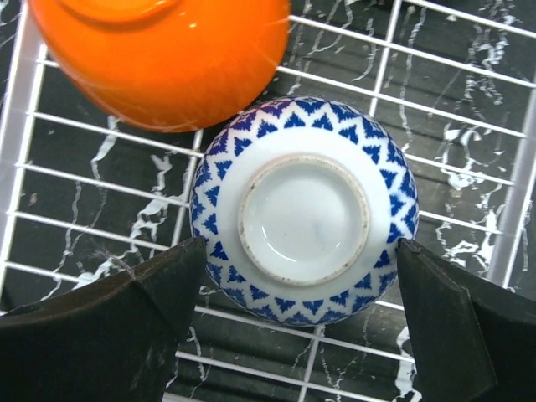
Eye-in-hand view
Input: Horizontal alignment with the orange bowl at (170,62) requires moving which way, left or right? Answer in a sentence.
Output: The orange bowl at (170,62) is positioned to the gripper's left.
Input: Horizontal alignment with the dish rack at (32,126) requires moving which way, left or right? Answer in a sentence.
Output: The dish rack at (32,126) is positioned to the gripper's left.
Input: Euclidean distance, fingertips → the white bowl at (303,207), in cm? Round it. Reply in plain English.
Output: Straight-line range from the fingertips to the white bowl at (303,207): 2 centimetres.
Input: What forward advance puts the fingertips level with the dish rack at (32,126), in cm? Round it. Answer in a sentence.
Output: The gripper's remaining advance to be level with the dish rack at (32,126) is 10 centimetres.
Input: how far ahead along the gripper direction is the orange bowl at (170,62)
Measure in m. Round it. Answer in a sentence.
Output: The orange bowl at (170,62) lies ahead of the gripper tips, along the gripper axis, by 0.05 metres.
